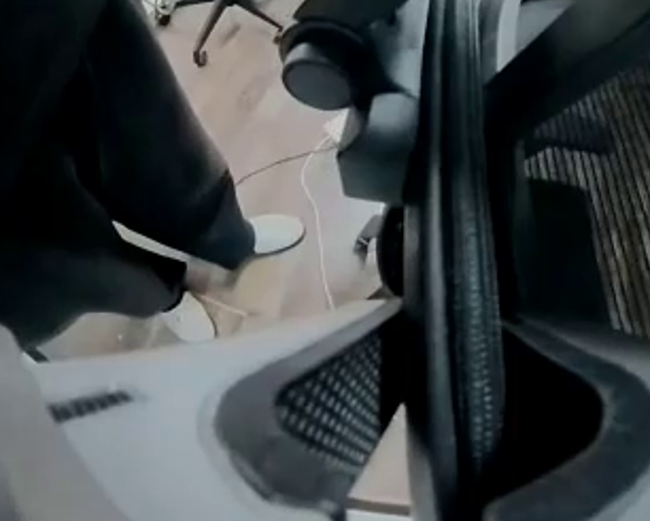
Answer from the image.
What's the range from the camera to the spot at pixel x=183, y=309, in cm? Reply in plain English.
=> The spot at pixel x=183, y=309 appears at a camera distance of 110.3cm.
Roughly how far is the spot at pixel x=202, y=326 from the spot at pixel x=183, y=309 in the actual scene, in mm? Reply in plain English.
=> The real-world distance between the spot at pixel x=202, y=326 and the spot at pixel x=183, y=309 is approximately 79mm.
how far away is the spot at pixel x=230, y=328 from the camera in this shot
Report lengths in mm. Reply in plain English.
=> The z-distance from the camera to the spot at pixel x=230, y=328 is 1101mm.
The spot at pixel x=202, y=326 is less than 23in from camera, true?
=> no
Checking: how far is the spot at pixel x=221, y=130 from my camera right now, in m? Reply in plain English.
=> The spot at pixel x=221, y=130 lies at roughly 1.216m from the camera.
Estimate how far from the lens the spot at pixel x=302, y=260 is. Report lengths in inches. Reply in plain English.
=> The spot at pixel x=302, y=260 is at a depth of 43.6in.
